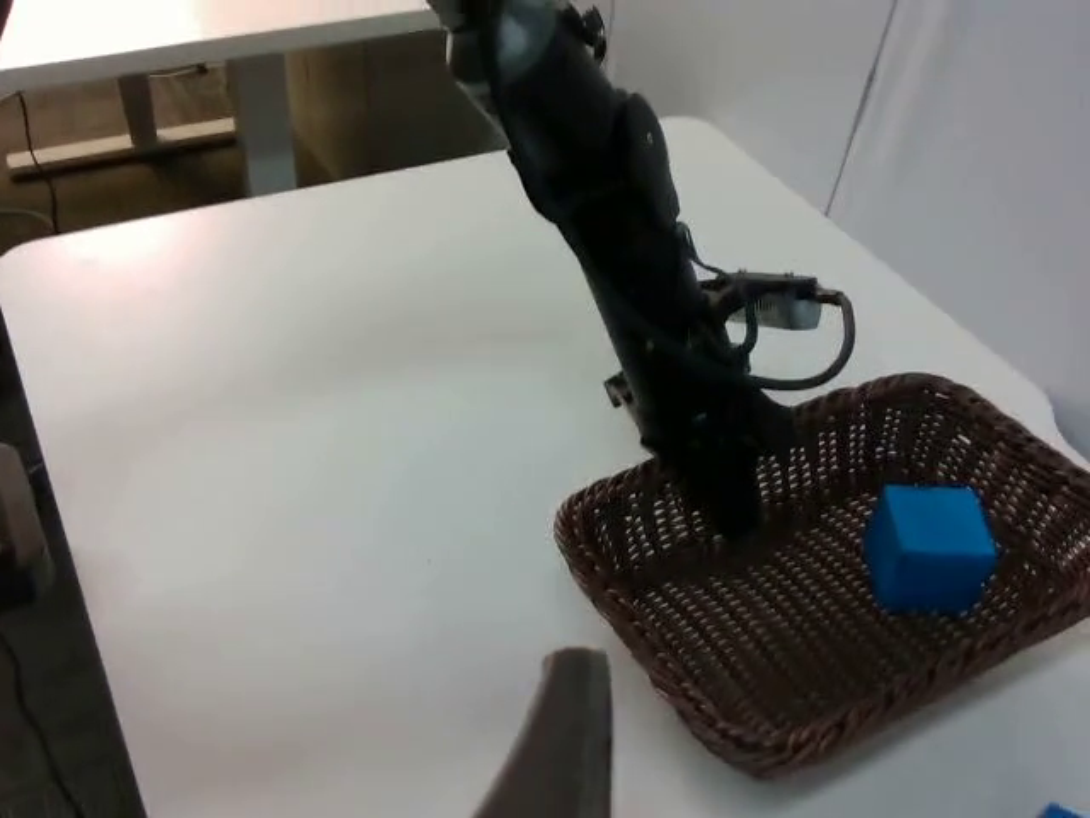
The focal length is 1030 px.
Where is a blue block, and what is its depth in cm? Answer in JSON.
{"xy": [929, 546], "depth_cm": 58.4}
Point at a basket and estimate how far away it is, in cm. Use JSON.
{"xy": [801, 633], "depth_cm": 61.2}
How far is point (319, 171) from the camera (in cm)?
203.5
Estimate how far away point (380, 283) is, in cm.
83.7
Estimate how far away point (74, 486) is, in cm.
65.8
